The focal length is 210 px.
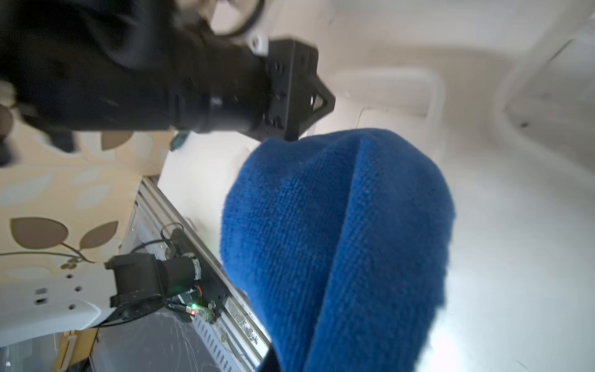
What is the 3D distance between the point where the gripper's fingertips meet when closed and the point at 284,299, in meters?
0.032

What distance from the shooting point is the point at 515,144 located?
0.201 meters

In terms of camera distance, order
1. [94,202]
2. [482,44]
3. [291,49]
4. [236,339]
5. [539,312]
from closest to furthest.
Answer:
1. [291,49]
2. [539,312]
3. [482,44]
4. [236,339]
5. [94,202]

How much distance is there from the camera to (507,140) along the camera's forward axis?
8.02 inches

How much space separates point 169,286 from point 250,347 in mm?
170

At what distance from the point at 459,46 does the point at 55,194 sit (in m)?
0.785

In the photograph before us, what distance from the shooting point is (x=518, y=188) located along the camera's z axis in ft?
0.648

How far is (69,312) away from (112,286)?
0.152 ft

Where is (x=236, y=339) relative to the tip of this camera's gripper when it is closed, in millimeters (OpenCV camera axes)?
(-113, 203, 265)

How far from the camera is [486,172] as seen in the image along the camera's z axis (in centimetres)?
21.0

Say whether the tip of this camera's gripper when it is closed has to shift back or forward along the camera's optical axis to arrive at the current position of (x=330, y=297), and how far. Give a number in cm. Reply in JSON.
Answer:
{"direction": "back", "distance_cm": 3.0}

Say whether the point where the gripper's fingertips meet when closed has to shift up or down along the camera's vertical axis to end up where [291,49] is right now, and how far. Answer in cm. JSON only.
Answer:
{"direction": "up", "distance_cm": 13.6}

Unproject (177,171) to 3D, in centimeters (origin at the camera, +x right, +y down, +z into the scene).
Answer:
(-29.0, -2.5, 48.4)

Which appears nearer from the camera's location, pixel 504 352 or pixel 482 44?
pixel 504 352

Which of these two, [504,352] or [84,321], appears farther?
[84,321]

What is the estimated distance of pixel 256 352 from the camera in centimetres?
33.8

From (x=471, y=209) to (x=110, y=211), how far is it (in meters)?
0.781

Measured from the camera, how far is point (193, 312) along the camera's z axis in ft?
1.259

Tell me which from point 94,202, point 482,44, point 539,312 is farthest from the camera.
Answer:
point 94,202

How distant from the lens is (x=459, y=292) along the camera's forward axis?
0.214 metres

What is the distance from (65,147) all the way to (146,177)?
58.9cm

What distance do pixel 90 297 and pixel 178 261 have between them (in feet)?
0.434

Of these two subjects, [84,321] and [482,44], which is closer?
[482,44]

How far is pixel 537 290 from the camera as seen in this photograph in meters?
0.187

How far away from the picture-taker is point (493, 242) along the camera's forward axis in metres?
0.204

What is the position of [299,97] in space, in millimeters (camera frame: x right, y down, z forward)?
(-2, -60, 158)

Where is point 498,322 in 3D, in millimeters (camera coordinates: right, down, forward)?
(187, 125, 198)
